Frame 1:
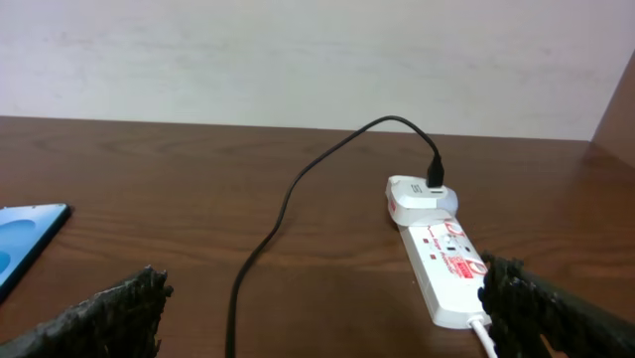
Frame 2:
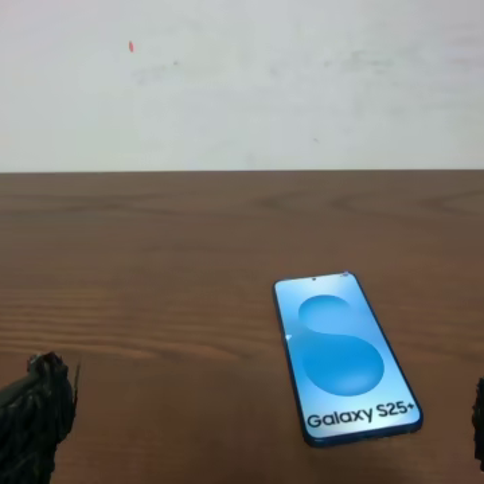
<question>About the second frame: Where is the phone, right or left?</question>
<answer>Right</answer>
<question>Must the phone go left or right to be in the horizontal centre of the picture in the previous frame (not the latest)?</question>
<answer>Right</answer>
